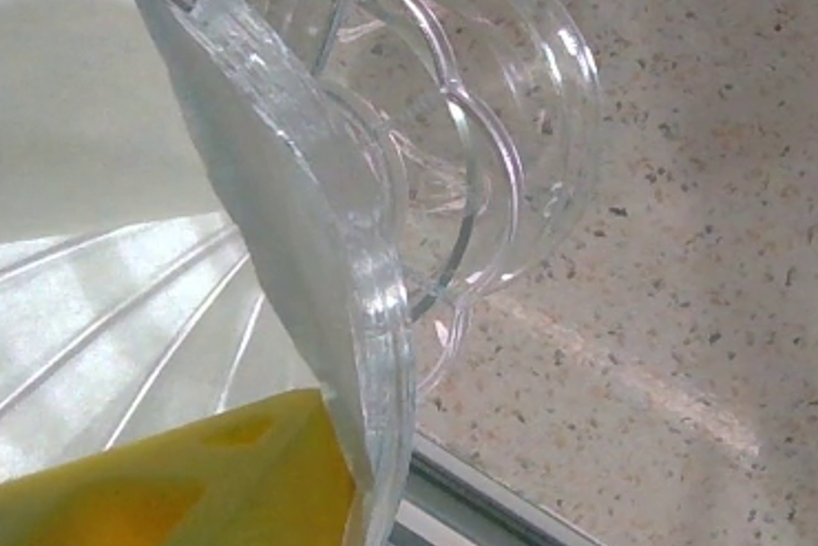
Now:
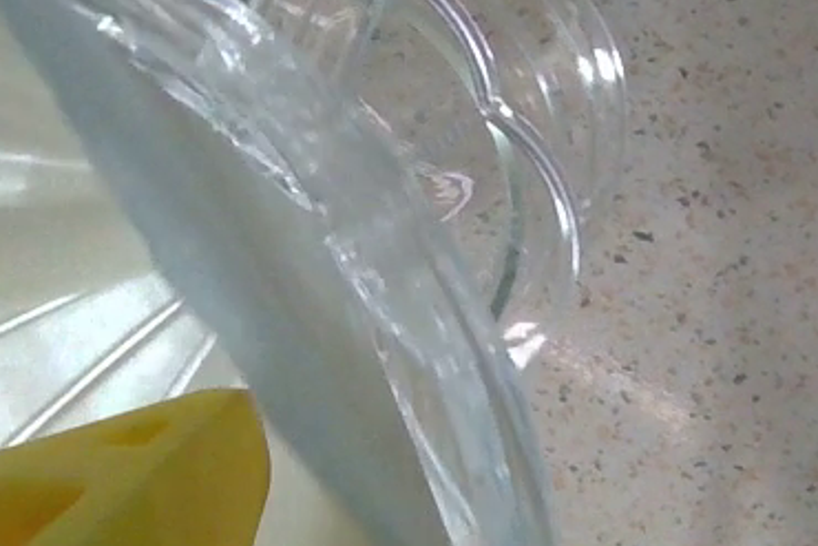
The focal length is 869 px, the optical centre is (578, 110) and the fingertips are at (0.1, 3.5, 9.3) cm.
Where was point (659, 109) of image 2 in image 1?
[623, 97]
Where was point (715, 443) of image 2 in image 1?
[697, 399]
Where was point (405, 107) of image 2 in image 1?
[410, 110]
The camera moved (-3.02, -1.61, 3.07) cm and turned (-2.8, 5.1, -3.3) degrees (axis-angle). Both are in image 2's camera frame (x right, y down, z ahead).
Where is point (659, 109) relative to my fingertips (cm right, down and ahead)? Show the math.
Same point in image 1: (623, 97)
Lens distortion: small
Corrected for the turn = (623, 97) rotated by (2.8, -5.1, 3.3) degrees = (548, 55)
Parallax in x = 548 - 659 = -111 px
Pixels from centre = 548 - 578 = -30 px
Depth = (focal length * move right - pixels from centre * move ahead) / parallax = (869 * (-3.02) - (-30) * 3.07) / (-111) = (-2624.38 - (-92.1)) / (-111) = -2532.28 / (-111) = 22.8 cm
Right of the camera = (x - centre x) * depth / focal length = (659 - 578) * 22.8 / 869 = 2.1 cm
Down from the camera = (y - centre y) * depth / focal length = (109 - 110) * 22.8 / 869 = 0.0 cm
Offset = (right, down, depth) - fingertips = (2.1, 0.0, 22.8) - (0.1, 3.5, 9.3) = (2.0, -3.5, 13.5) cm
Would the fingertips close on that exact spot? no
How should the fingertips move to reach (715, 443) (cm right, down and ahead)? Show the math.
Same point in image 1: (697, 399)
Lens distortion: small
Corrected for the turn = (697, 399) rotated by (2.8, -5.1, 3.3) degrees = (603, 355)
Parallax in x = 603 - 715 = -112 px
Pixels from centre = 603 - 578 = 25 px
Depth = (focal length * move right - pixels from centre * move ahead) / parallax = (869 * (-3.02) - 25 * 3.07) / (-112) = (-2624.38 - 76.75) / (-112) = -2701.13 / (-112) = 24.1 cm
Right of the camera = (x - centre x) * depth / focal length = (715 - 578) * 24.1 / 869 = 3.8 cm
Down from the camera = (y - centre y) * depth / focal length = (443 - 110) * 24.1 / 869 = 9.2 cm
Offset = (right, down, depth) - fingertips = (3.8, 9.2, 24.1) - (0.1, 3.5, 9.3) = (3.7, 5.7, 14.8) cm
Would the fingertips close on that exact spot? no
